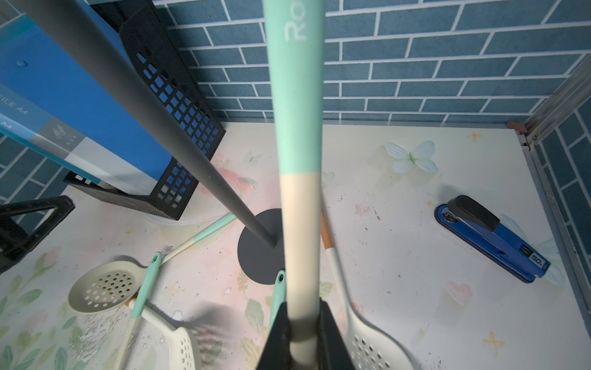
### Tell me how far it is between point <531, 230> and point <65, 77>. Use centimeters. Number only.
82.7

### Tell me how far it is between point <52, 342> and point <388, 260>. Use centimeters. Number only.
64.8

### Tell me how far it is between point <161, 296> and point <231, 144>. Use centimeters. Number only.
36.0

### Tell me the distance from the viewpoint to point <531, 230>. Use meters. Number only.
0.361

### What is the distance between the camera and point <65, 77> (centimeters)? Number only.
34.3

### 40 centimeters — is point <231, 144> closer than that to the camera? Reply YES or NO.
NO

